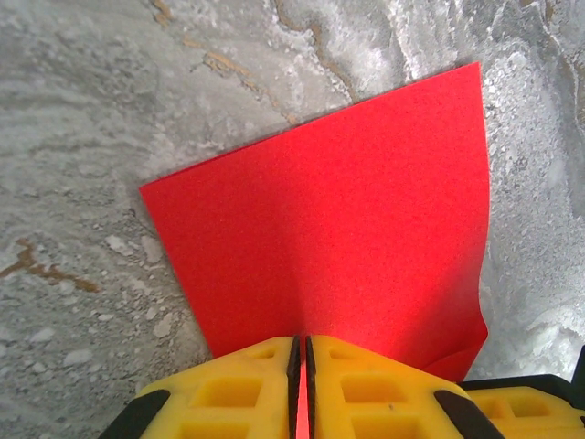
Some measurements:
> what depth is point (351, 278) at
97 mm
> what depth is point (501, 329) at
153 mm
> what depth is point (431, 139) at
99 mm
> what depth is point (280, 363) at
73 mm
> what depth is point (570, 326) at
196 mm
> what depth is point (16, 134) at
54 mm
